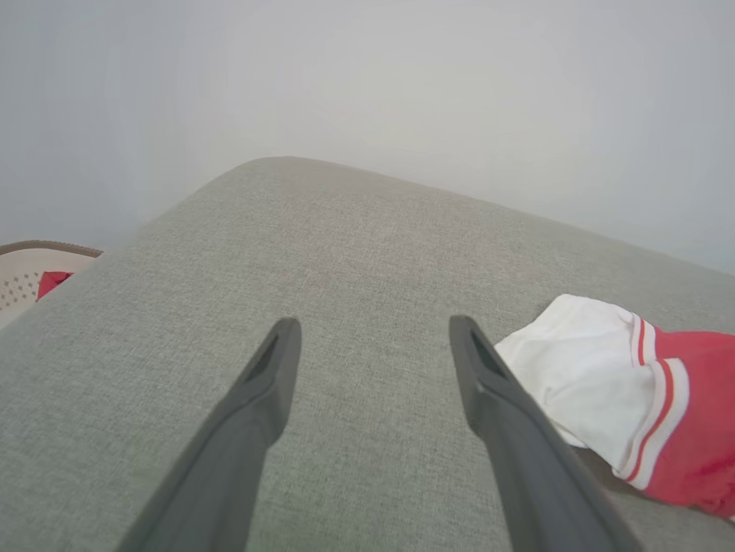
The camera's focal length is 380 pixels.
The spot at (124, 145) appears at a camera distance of 29.9 inches.
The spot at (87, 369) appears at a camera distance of 8.4 inches.
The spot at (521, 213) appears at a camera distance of 18.0 inches.
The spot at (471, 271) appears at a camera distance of 12.5 inches.
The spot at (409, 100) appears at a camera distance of 23.2 inches.
